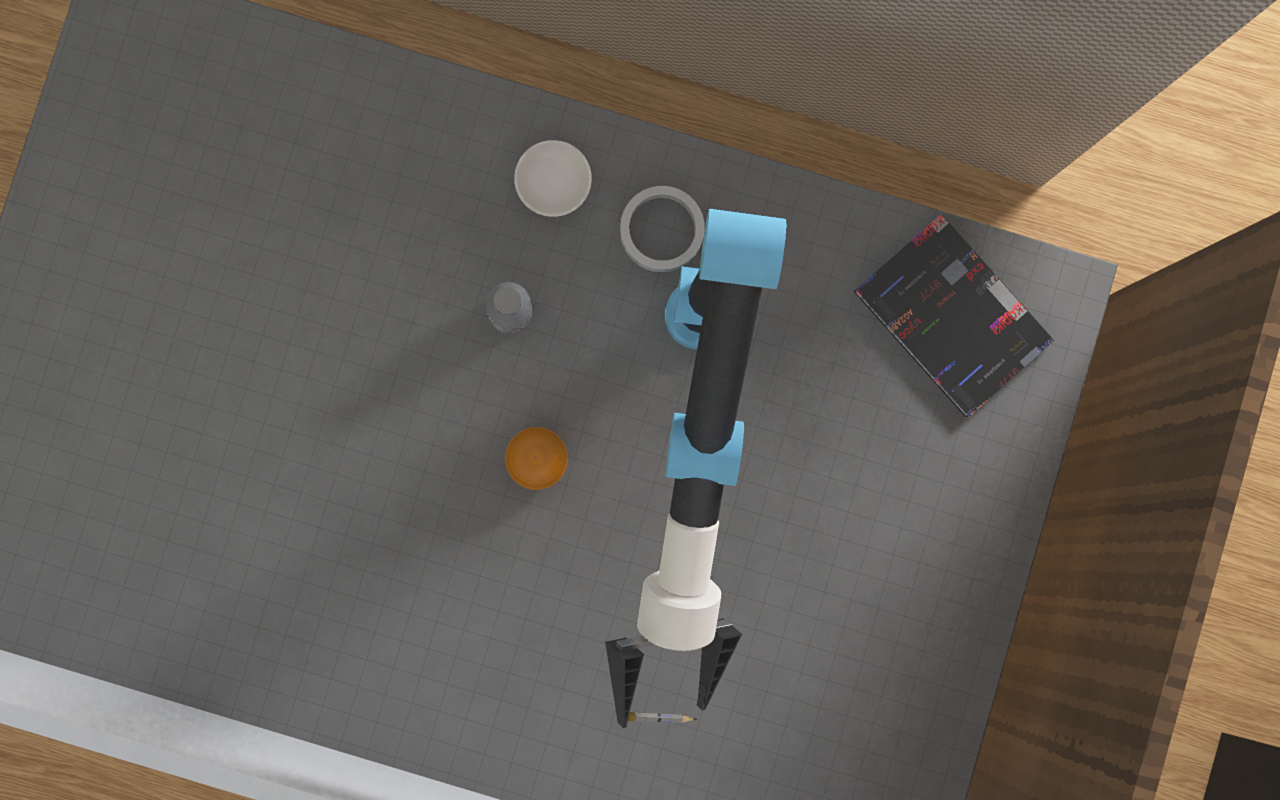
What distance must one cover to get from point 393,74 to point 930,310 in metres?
0.67

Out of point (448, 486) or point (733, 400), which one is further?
point (448, 486)

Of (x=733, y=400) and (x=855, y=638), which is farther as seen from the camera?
(x=855, y=638)

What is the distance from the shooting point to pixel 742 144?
323.4cm

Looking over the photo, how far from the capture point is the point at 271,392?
2441 millimetres

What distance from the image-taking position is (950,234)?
246.1cm

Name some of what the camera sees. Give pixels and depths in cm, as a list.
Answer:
- pencil (659, 717): 209.4 cm
- book (954, 316): 245.4 cm

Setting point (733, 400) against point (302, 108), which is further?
point (302, 108)

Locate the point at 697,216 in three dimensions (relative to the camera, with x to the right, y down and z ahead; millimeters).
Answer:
(65, -209, 2447)

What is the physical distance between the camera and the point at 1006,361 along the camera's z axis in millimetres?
2452

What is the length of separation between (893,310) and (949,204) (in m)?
0.83

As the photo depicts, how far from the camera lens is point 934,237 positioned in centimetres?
246.0

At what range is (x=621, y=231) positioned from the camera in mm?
2443

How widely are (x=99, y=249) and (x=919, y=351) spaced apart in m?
0.94

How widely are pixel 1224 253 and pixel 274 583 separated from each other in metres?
1.10

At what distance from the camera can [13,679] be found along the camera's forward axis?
86.42 inches

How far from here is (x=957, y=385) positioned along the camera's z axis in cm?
244.8

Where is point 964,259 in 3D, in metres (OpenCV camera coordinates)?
(0.371, -0.161, 2.459)
